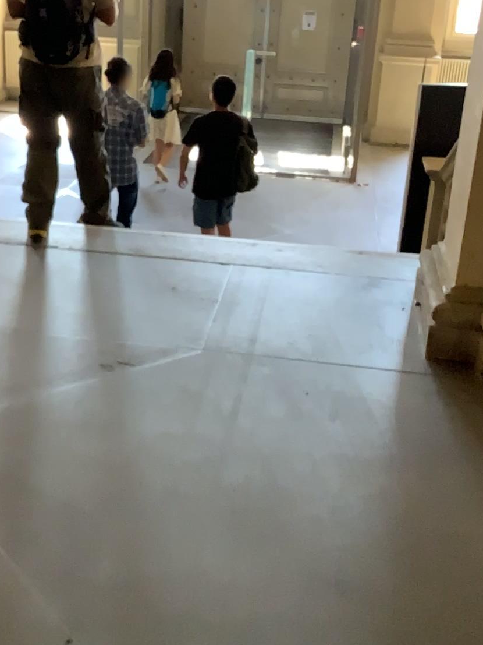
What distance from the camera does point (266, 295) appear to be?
4118mm

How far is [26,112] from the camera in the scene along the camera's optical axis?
464cm

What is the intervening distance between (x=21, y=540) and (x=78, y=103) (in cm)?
277

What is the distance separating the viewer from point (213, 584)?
2317 millimetres

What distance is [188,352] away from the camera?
354 cm

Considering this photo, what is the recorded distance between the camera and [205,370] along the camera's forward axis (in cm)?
341

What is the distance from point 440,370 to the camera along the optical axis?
351 centimetres

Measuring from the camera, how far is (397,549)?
2.50 meters

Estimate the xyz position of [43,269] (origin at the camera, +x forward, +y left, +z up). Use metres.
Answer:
(4.25, 0.90, 0.24)

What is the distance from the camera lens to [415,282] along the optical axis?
426cm

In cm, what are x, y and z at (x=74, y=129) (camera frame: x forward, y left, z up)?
(468, 85, 98)

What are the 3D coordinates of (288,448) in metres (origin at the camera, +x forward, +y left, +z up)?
(2.94, -0.14, -0.39)

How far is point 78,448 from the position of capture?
286 centimetres
